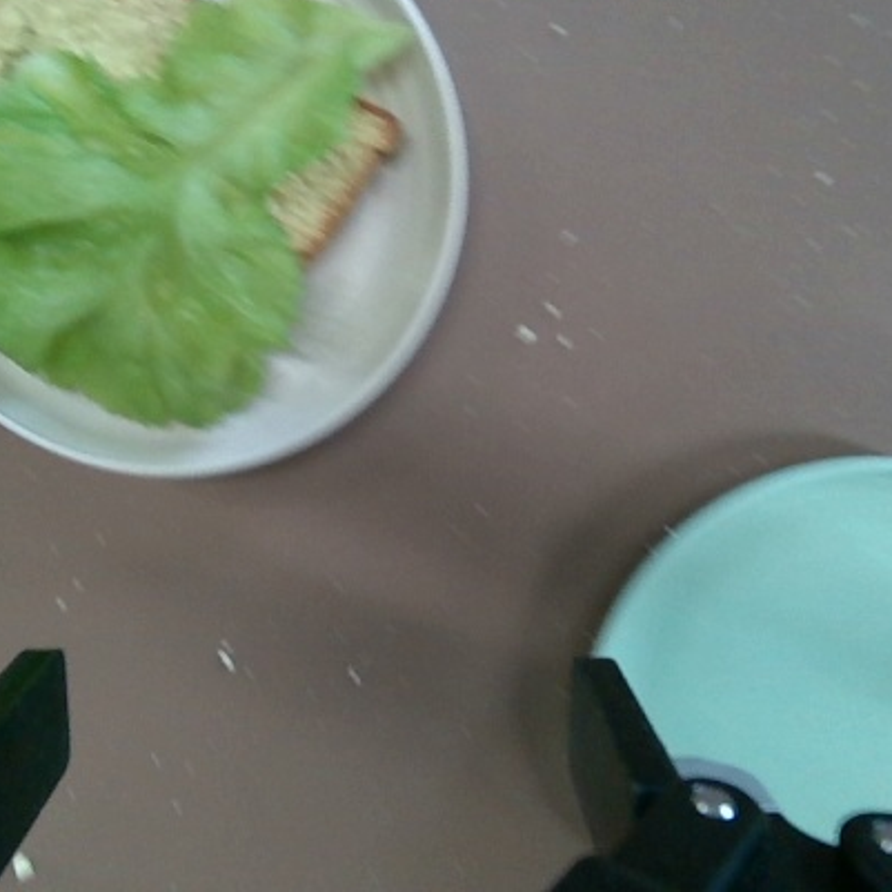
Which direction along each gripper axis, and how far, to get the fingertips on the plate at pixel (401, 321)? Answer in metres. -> Right by 0.018 m, up by 0.058 m and forward by 0.142 m.
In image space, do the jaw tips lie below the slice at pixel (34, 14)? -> Yep.
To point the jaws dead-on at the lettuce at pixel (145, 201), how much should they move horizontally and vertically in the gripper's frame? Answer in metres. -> Left by 0.065 m and up by 0.098 m.
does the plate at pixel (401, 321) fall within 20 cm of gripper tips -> Yep.
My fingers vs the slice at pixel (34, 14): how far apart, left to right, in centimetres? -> Left by 10.1 cm.
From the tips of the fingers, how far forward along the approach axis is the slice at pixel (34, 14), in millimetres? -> ~133 mm.
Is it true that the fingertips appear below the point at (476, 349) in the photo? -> Yep.
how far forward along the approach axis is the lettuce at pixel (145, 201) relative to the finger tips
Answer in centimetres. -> ~12.5 cm.
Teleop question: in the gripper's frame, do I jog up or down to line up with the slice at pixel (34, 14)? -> Up.
